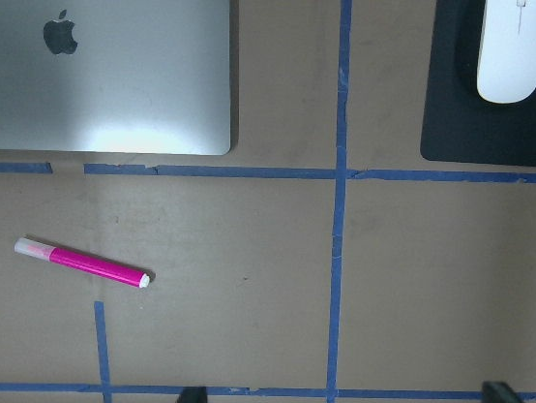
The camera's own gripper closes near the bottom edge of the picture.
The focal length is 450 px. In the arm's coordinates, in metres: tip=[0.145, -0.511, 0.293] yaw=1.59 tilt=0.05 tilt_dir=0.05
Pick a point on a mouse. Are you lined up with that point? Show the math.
Mouse: pixel (516, 24)
Spot straight below the gripper: (320, 242)
Error right in the image ≈ 0.173 m
Error up in the image ≈ 0.193 m
Image right, in the arm's axes = (cos(yaw), sin(yaw)) = (cos(1.59), sin(1.59)) = (-0.019, 1.000)
Image up, in the arm's axes = (-sin(yaw), cos(yaw)) = (-1.000, -0.019)
Move = error right × image right + error up × image up = 0.173 × (-0.019, 1.000) + 0.193 × (-1.000, -0.019) = (-0.196, 0.169) m
Goal = tip + move = (0.145, -0.511) + (-0.196, 0.169) = (-0.051, -0.342) m
Length of the move = √((-0.196)² + 0.169²) = 0.259 m
Lined up (within 0.02 m)? 0.259 ≥ 0.02, so no
